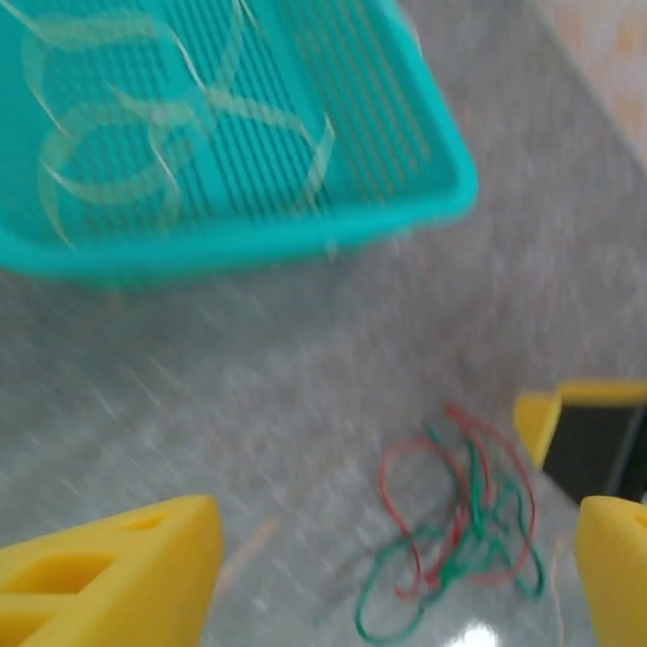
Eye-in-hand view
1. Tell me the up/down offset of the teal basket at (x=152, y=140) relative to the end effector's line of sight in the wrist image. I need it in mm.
28 mm up
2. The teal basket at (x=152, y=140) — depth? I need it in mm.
~365 mm
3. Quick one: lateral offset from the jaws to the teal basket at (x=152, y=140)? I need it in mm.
171 mm to the left
